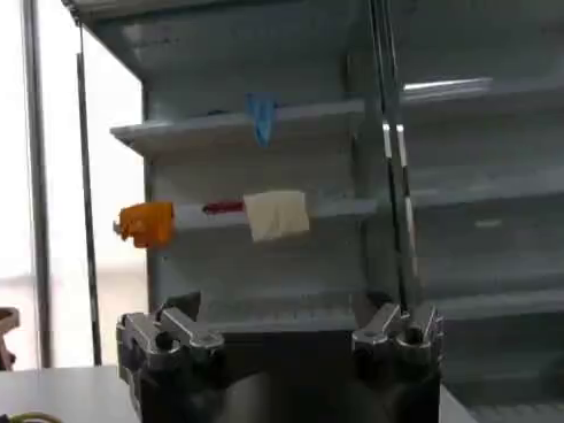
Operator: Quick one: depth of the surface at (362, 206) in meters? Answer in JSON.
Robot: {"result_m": 1.24}
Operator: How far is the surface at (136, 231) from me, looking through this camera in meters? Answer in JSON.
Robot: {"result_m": 1.23}
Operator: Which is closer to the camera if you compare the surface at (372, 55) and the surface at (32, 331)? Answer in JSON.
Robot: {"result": "surface at (372, 55)"}
